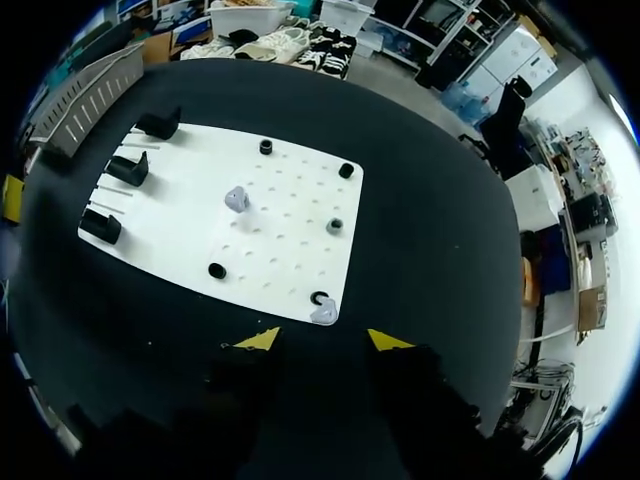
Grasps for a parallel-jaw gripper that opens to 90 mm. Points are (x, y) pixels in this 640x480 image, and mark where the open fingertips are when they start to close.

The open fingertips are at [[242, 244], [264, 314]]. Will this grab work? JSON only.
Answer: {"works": false, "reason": "misses"}

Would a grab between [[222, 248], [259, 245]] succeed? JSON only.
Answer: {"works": false, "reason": "misses"}

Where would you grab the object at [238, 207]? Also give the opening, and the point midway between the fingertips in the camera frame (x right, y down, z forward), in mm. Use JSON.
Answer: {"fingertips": [[217, 219], [261, 203]], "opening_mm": 39, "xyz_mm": [-67, -32, 156]}

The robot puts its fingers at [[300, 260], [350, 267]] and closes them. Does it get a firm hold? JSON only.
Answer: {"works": false, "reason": "misses"}

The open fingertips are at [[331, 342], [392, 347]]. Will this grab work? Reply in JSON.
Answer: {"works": false, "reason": "misses"}

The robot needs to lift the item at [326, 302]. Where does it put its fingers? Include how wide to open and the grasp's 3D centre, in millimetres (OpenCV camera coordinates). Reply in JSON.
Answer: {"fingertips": [[294, 302], [342, 310]], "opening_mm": 38, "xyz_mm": [-4, 42, 157]}

